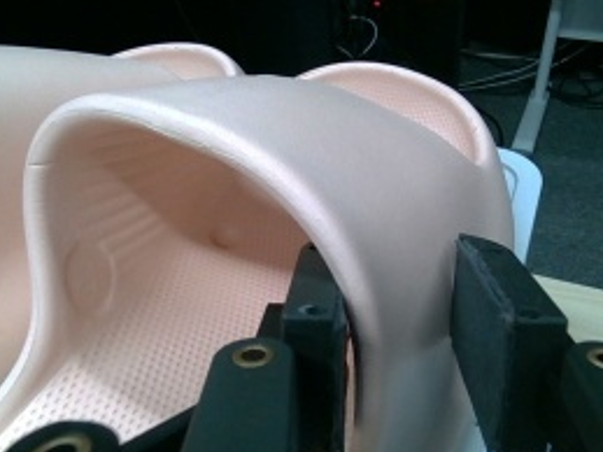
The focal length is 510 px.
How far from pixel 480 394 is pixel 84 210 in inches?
5.38

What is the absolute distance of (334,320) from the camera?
7.5 centimetres

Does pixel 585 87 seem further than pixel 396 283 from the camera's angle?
Yes

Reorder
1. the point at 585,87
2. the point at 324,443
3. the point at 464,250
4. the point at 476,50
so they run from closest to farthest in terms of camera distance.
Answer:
the point at 324,443
the point at 464,250
the point at 585,87
the point at 476,50

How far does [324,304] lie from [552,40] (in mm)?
1855

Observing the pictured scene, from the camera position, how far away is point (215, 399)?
62mm

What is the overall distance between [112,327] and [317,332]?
12.6 centimetres

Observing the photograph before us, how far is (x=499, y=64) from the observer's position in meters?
2.050

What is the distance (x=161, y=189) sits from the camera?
18.8 centimetres

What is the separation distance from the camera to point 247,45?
5.302 ft

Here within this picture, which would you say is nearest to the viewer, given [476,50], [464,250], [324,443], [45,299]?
[324,443]

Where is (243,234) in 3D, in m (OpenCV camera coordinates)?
(-0.023, 0.003, 0.209)

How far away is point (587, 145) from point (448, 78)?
0.513 meters

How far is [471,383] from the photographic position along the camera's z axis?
0.284 feet

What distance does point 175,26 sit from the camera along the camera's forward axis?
147.9cm

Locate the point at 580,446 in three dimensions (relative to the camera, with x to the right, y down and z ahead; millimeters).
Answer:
(36, 29, 62)

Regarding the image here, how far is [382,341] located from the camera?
84 mm

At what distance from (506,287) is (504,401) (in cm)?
1.8

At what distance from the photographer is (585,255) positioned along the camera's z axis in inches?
49.43

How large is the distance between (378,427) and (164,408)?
10.1 centimetres

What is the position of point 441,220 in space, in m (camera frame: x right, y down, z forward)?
(0.034, -0.001, 0.119)

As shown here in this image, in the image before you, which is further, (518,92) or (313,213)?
(518,92)

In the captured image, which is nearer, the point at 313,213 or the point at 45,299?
the point at 313,213
